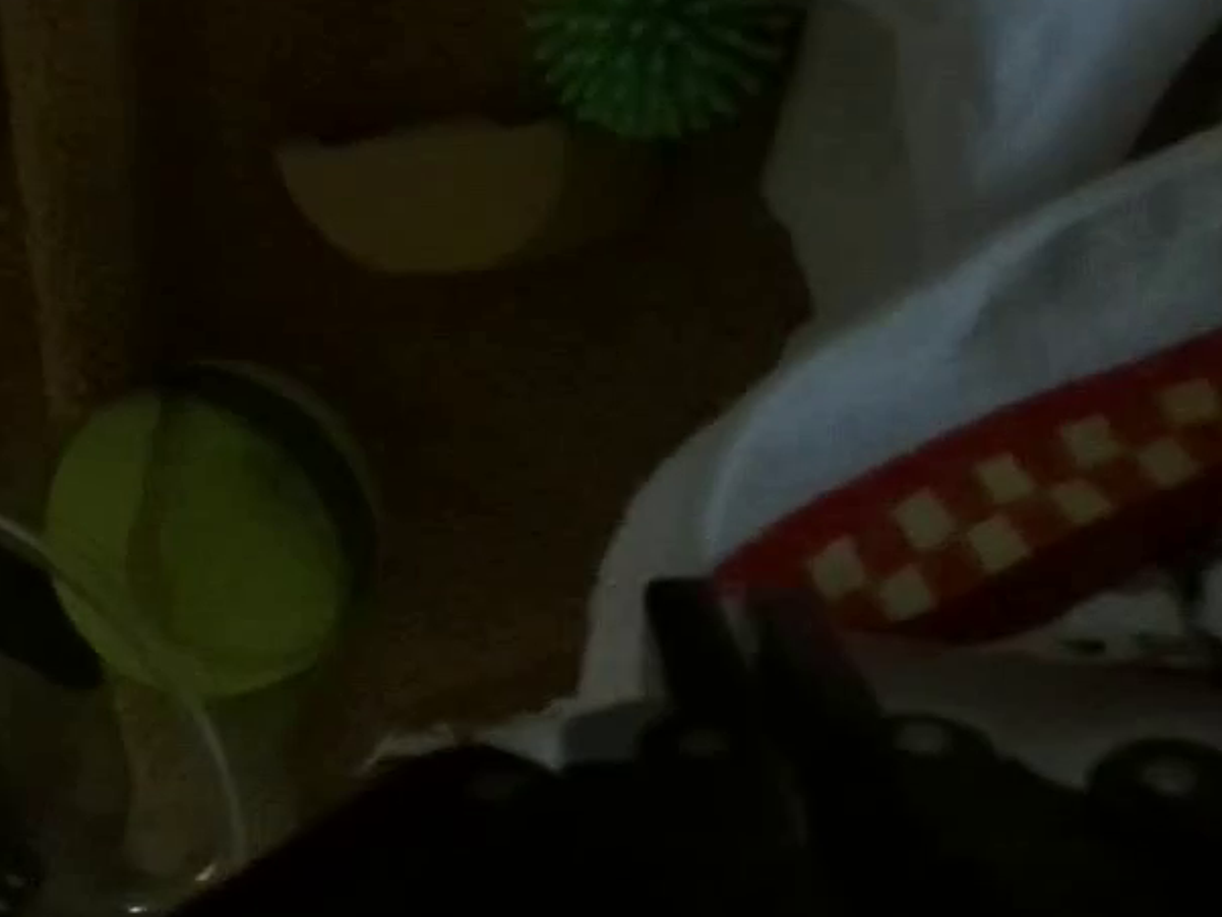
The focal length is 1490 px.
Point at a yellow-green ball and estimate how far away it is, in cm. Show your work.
Position in the image: (186, 511)
Edge pixels: (97, 414), (284, 680)
Apparent span = sqrt((284 - 97)^2 + (680 - 414)^2) = 325 px
Physical span: about 6.0 cm
Depth = focal length * physical span / apparent span = 1490 * 6.0 / 325 = 27.5 cm
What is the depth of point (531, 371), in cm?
27.4
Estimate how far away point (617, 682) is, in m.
0.17
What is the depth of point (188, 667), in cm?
26.7
